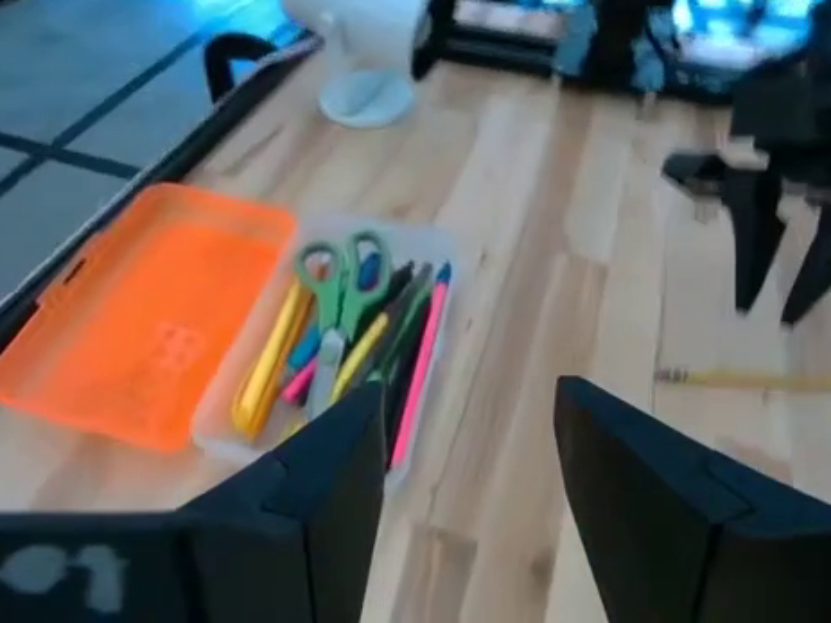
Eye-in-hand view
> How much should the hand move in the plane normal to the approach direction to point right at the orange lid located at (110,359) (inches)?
Left: 9.2 inches, down: 4.8 inches.
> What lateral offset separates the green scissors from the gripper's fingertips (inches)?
Left: 2.7 inches.
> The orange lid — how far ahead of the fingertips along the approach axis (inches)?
10.8 inches.
